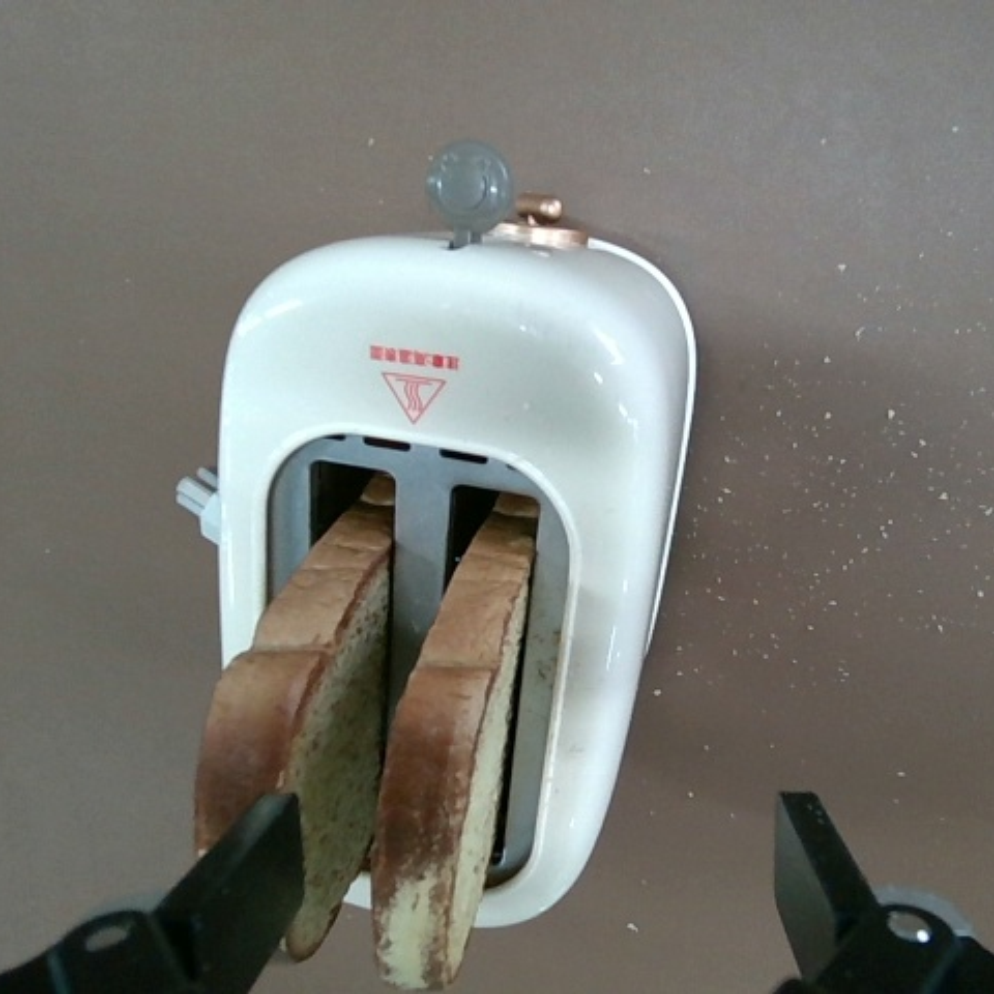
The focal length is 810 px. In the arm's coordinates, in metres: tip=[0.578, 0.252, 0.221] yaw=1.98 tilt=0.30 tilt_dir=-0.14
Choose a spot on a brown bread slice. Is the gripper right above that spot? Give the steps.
Brown bread slice: at (442, 787)
Where the gripper would land: (593, 649)
Gap right in the image: about -0.021 m
Gap up in the image: about 0.004 m
Image right, in the arm's axes = (cos(yaw), sin(yaw)) = (cos(1.98), sin(1.98)) = (-0.398, 0.917)
Image up, in the arm's axes = (-sin(yaw), cos(yaw)) = (-0.917, -0.398)
Move = gap right * image right + gap up * image up = -0.021 * (-0.398, 0.917) + 0.004 * (-0.917, -0.398) = (0.005, -0.021) m
New position = tip + move = (0.578, 0.252) + (0.005, -0.021) = (0.583, 0.231) m
Length of the move = sqrt(0.005^2 + (-0.021)^2) = 0.022 m
Lined up (within 0.02 m)? 0.022 >= 0.02, so no
